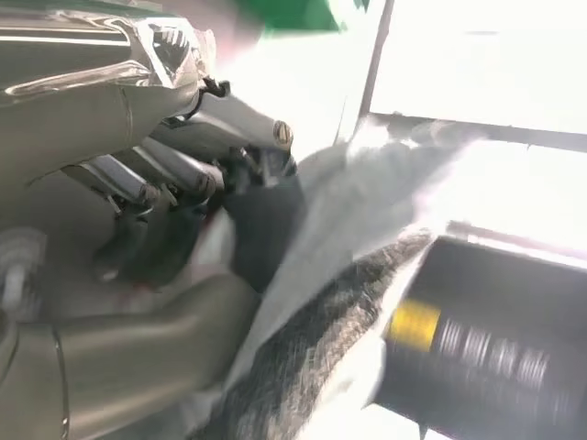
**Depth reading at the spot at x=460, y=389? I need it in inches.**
About 10.5 inches

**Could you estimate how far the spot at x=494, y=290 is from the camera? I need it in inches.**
About 10.2 inches

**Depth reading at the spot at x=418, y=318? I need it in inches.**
About 10.9 inches

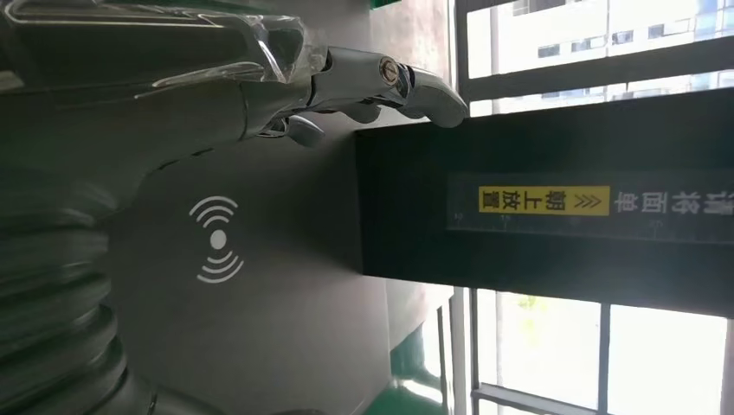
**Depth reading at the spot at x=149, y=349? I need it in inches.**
About 7.4 inches

